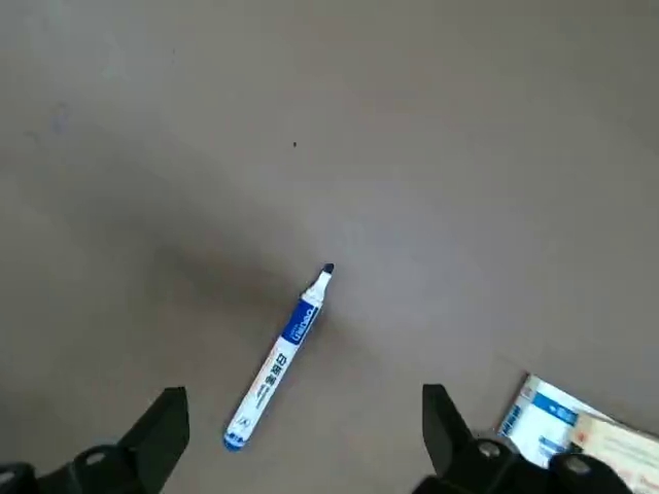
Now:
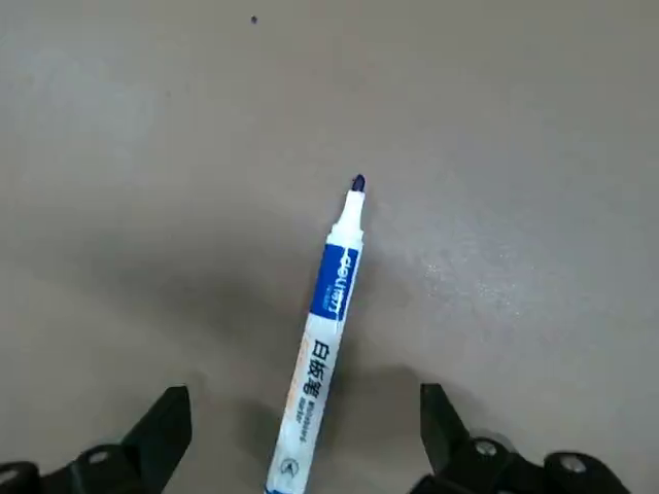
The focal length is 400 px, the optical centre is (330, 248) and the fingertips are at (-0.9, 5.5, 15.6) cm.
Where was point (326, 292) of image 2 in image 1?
[293, 328]
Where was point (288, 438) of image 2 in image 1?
[247, 406]
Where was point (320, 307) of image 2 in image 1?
[287, 335]
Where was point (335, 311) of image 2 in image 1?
[296, 339]
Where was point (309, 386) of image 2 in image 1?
[269, 378]
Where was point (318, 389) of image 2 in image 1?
[274, 381]
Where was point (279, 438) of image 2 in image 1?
[242, 404]
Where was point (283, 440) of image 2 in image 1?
[245, 406]
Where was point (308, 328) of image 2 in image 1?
[277, 345]
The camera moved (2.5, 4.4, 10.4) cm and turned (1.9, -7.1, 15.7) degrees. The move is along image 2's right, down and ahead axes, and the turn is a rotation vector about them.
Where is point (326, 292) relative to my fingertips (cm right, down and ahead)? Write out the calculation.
Match in image 1: (293, 328)
Lens distortion: small
Without the rotation = (293, 328) rotated by (-1.9, 7.1, -15.7) degrees = (367, 342)
Parallax in y = 342 − 292 = 50 px
Pixels from centre = 342 − 248 = 94 px
Depth = (focal length × move down − pixels from centre × move ahead) / parallax = (400 × 4.4 − 94 × 10.4) / 50 = (1760 − 977.6) / 50 = 782.4 / 50 = 15.6 cm
Right of the camera = (x − centre x) × depth / focal length = (326 − 330) × 15.6 / 400 = -0.2 cm
Down from the camera = (y − centre y) × depth / focal length = (292 − 248) × 15.6 / 400 = 1.7 cm
Offset = (right, down, depth) − fingertips = (-0.2, 1.7, 15.6) − (-0.9, 5.5, 15.6) = (0.7, -3.8, 0.0) cm
Between the fingers? no
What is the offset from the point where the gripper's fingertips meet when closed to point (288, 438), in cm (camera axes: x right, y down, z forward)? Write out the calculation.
Match in image 1: (247, 406)
Lens distortion: small
Without the rotation = (247, 406) rotated by (-1.9, 7.1, -15.7) degrees = (344, 430)
Parallax in x = 344 − 288 = 56 px
Pixels from centre = 344 − 330 = 14 px
Depth = (focal length × move right − pixels from centre × move ahead) / parallax = (400 × 2.5 − 14 × 10.4) / 56 = (1000 − 145.6) / 56 = 854.4 / 56 = 15.3 cm
Right of the camera = (x − centre x) × depth / focal length = (288 − 330) × 15.3 / 400 = -1.6 cm
Down from the camera = (y − centre y) × depth / focal length = (438 − 248) × 15.3 / 400 = 7.3 cm
Offset = (right, down, depth) − fingertips = (-1.6, 7.3, 15.3) − (-0.9, 5.5, 15.6) = (-0.7, 1.8, -0.3) cm
Between the fingers? maybe
